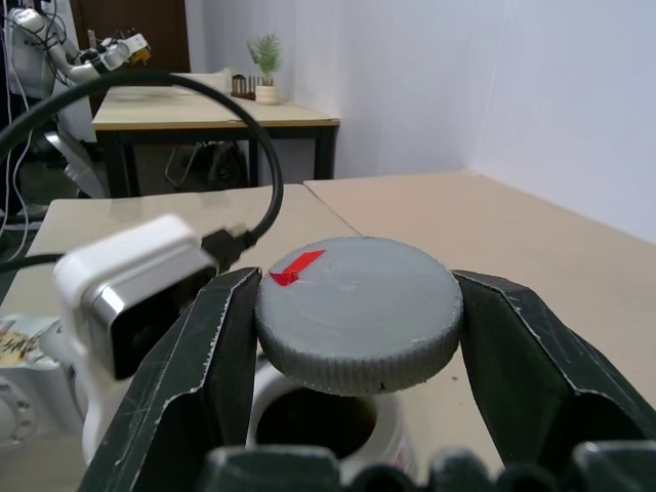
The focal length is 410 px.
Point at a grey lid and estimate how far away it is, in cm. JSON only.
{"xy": [365, 322], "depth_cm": 8.6}
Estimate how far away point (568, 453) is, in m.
0.062
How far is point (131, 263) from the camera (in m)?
0.121
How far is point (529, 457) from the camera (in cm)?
6.6
